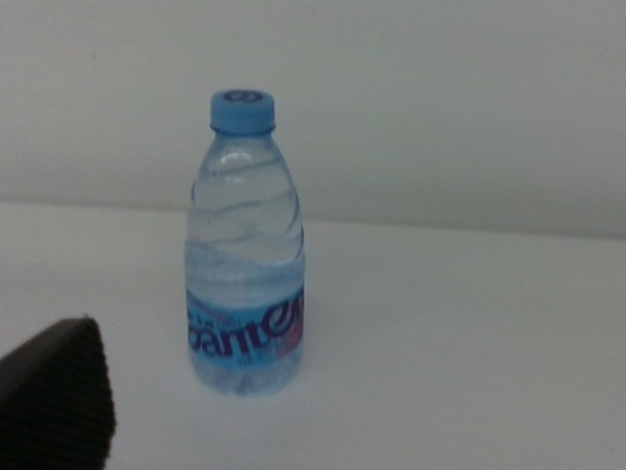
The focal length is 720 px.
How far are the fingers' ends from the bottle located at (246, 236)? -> 254 mm
